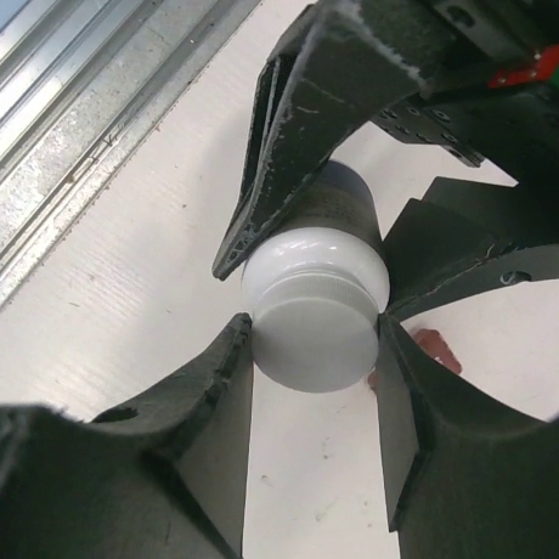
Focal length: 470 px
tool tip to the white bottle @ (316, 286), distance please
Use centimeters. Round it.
2

